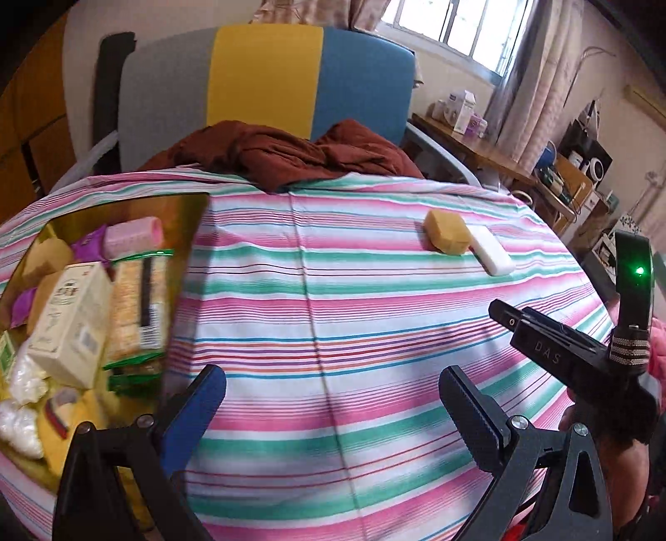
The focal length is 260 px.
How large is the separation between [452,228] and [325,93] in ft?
2.40

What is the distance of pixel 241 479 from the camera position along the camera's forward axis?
0.12m

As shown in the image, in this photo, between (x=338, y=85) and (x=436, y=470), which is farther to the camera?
(x=338, y=85)

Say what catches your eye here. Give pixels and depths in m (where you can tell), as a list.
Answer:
- pink roll (133, 234): 0.194 m
- cracker pack (140, 304): 0.147 m
- gold tray (190, 217): 0.232 m
- brown cloth (291, 154): 0.346 m
- cream box (71, 321)

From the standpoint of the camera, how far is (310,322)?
21.2 centimetres

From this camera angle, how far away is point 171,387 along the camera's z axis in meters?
0.12

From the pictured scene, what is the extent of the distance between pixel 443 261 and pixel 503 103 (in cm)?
150.8

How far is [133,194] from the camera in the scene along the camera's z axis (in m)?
0.29

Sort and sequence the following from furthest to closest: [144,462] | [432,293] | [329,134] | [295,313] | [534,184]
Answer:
[534,184]
[329,134]
[432,293]
[295,313]
[144,462]

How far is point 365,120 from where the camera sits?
0.79 m

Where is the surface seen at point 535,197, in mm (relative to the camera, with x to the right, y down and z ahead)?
(1407, -643, 1250)

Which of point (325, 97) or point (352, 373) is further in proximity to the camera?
point (325, 97)

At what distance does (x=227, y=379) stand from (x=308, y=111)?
2.907ft

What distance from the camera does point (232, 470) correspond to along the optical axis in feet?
0.41

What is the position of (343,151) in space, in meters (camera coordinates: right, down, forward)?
(0.020, -0.233, 0.381)

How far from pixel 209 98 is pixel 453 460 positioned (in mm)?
1031

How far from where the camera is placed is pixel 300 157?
35.7cm

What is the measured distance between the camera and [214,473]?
12.1 cm
